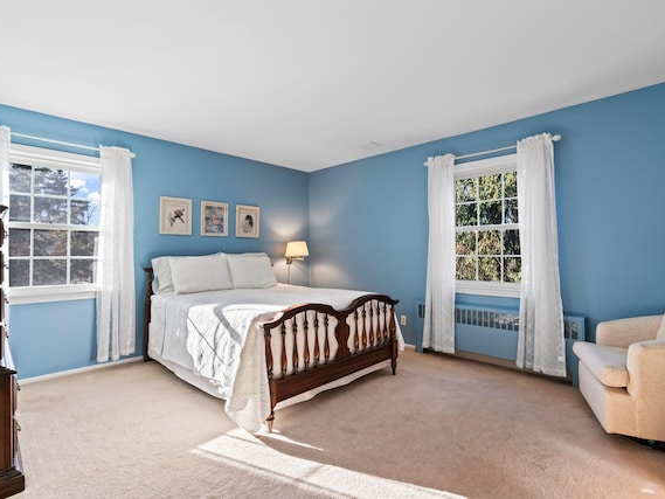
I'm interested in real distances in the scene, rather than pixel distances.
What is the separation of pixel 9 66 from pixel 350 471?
343 cm

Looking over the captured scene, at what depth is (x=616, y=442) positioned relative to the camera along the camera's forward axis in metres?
2.08

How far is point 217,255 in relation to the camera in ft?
13.9

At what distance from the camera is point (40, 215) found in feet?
11.4

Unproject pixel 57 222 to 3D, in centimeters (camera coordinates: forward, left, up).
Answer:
(357, 263, 26)

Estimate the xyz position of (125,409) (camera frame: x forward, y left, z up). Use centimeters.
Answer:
(272, 152, -118)

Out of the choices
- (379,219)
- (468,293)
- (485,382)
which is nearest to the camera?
(485,382)

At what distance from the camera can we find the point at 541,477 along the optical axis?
179 centimetres

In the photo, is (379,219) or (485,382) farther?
(379,219)

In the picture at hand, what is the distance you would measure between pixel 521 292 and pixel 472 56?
211 centimetres

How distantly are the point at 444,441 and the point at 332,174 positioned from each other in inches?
155

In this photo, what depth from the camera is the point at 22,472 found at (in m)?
1.82

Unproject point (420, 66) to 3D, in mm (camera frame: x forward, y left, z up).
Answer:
(2479, -619, 1286)

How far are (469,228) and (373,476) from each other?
2.80 metres

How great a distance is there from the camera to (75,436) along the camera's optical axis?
233cm

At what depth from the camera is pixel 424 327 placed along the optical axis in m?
3.98

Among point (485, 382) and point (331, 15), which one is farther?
point (485, 382)

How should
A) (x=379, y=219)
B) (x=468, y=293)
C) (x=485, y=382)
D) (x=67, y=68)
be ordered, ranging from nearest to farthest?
(x=67, y=68) → (x=485, y=382) → (x=468, y=293) → (x=379, y=219)

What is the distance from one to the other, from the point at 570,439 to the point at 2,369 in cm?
303

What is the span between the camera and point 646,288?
2748 millimetres

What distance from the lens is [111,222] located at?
3.70m

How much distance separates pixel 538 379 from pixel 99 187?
183 inches

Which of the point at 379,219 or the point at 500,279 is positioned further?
the point at 379,219
